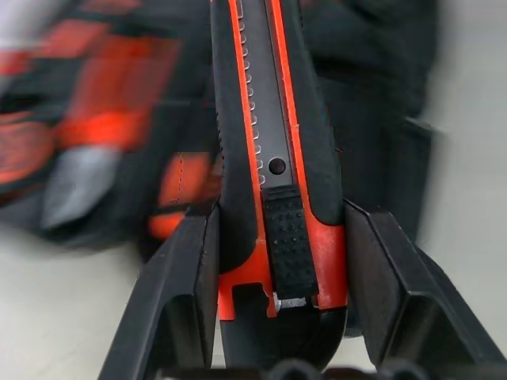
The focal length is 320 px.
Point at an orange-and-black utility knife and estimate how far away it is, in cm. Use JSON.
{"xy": [282, 285], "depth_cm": 8.9}
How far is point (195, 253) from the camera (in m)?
0.070
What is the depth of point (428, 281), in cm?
6.3
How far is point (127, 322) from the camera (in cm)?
5.9
